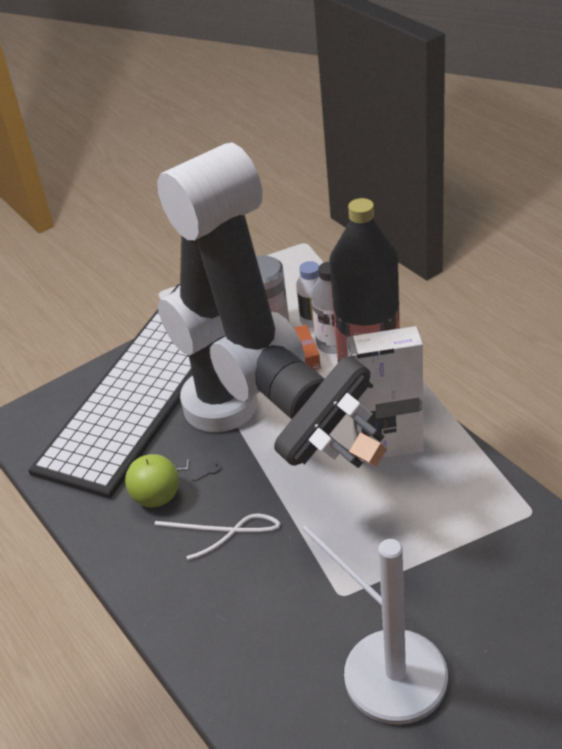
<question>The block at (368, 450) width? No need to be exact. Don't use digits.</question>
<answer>three centimetres</answer>
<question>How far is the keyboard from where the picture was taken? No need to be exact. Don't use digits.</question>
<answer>one hundred forty-six centimetres</answer>
